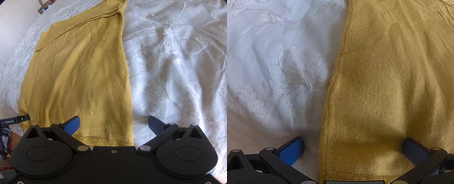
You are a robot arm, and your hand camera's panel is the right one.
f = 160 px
From the lens, the yellow sweater located at column 397, row 81 is about 14.3 cm away.
From the viewpoint of this photo, the white bedspread located at column 251, row 47 is 14.8 cm away.
Seen from the camera, point column 317, row 154 lies at a depth of 13.0 cm.
The distance between the camera and point column 323, row 53 comes out to 15.5 cm.
Point column 279, row 170 lies at roughly 6.9 cm from the camera.
Seen from the camera, point column 416, row 101 lies at a depth of 14.0 cm.
